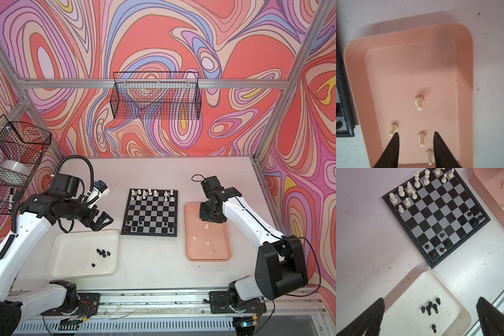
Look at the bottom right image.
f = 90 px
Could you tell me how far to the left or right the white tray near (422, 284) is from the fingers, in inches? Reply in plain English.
In the left-right direction, the white tray near (422, 284) is displaced from the claw by 0.8 inches to the left.

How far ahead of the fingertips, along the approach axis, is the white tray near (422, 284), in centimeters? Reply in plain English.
To be level with the white tray near (422, 284), the gripper must still advance 15.2 centimeters.

